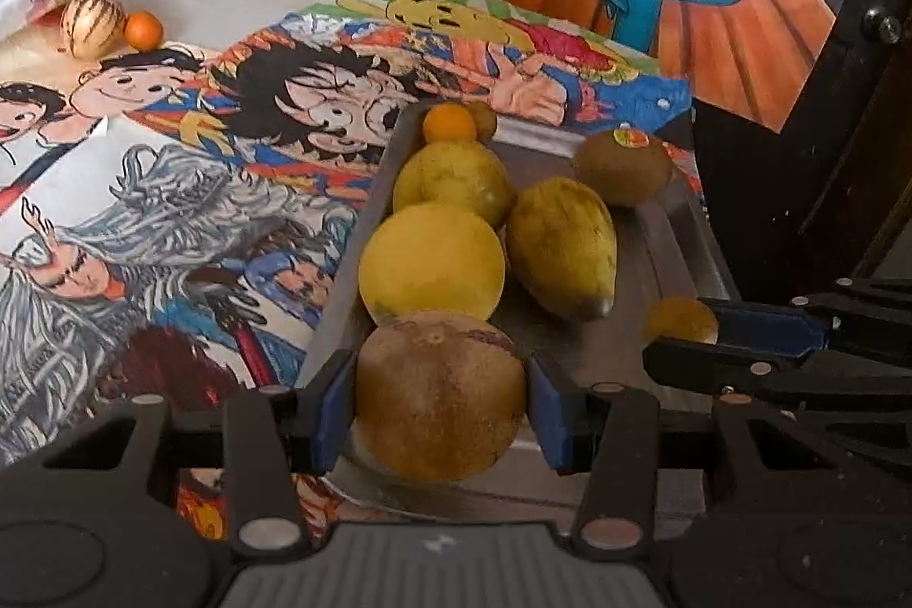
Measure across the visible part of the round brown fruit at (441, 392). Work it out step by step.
Actual size ≈ 4.3 cm
Edges: (441, 311), (441, 481)
Size in pixels = 481 − 311 = 170 px
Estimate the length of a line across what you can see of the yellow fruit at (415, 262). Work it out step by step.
Actual size ≈ 5.5 cm
Edges: (359, 264), (504, 259)
Size in pixels = √((504 − 359)² + (264 − 259)²) = 145 px
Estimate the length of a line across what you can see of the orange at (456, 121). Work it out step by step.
Actual size ≈ 3.1 cm
Edges: (423, 123), (475, 120)
Size in pixels = √((475 − 423)² + (123 − 120)²) = 52 px
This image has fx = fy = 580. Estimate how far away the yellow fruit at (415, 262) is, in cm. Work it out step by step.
Distance = focal length × actual size / size in pixels = 580 × 5.5 / 145 = 22.0 cm
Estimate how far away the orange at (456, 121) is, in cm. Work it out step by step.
Distance = focal length × actual size / size in pixels = 580 × 3.1 / 52 = 34.6 cm
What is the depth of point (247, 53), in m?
0.406
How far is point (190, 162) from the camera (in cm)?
28.4
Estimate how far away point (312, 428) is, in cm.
10.4
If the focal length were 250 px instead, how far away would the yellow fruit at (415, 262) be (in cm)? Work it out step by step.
Distance = focal length × actual size / size in pixels = 250 × 5.5 / 145 = 9.5 cm
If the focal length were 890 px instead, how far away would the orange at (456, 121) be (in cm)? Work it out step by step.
Distance = focal length × actual size / size in pixels = 890 × 3.1 / 52 = 53.1 cm
